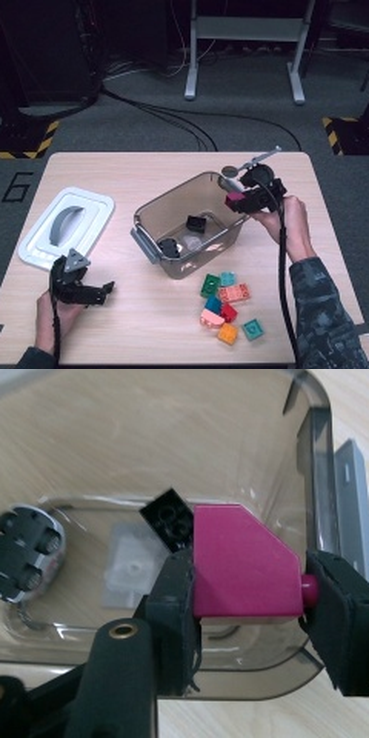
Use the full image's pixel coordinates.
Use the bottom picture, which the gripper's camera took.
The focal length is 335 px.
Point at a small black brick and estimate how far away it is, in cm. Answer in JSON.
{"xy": [166, 515], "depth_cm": 25.8}
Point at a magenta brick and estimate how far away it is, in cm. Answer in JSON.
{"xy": [245, 566], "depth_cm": 9.2}
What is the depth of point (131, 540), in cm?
27.2
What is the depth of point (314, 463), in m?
0.149
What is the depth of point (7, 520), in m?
0.233
